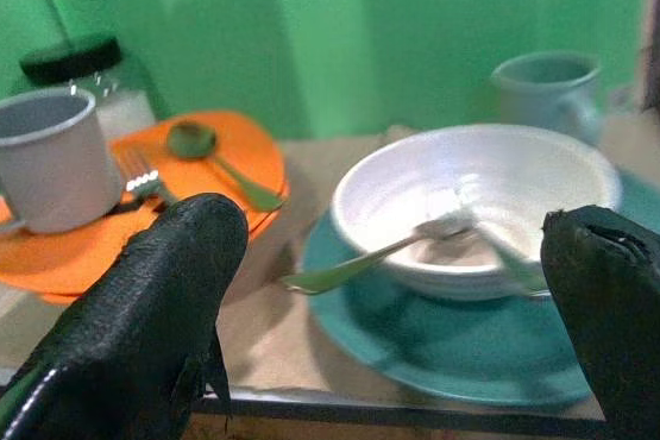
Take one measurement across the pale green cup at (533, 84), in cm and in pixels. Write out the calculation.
Real size ≈ 8.5 cm
Endpoints: (492, 73), (596, 101)
Size in pixels = √((596 - 492)² + (101 - 73)²) = 108 px
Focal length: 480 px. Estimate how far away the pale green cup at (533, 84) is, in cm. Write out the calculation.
Distance from the camera = focal length · real size / size in pixels = 480 · 8.5 / 108 = 37.8 cm
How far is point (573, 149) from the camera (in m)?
0.300
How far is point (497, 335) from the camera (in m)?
0.262
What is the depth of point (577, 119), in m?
0.376
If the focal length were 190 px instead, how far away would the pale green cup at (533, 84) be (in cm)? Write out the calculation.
Distance from the camera = focal length · real size / size in pixels = 190 · 8.5 / 108 = 15.0 cm
